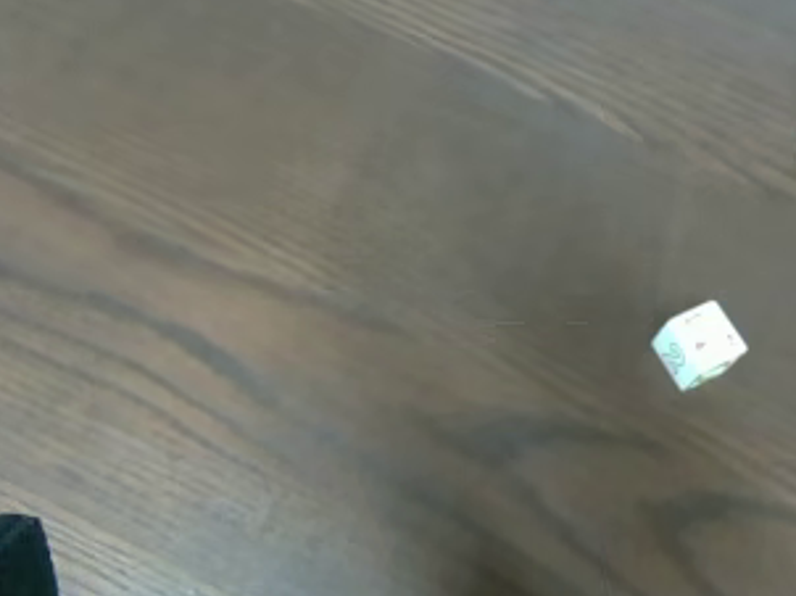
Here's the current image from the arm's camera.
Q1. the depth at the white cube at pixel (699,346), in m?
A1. 0.425 meters

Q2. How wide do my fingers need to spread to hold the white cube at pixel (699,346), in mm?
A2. 38 millimeters

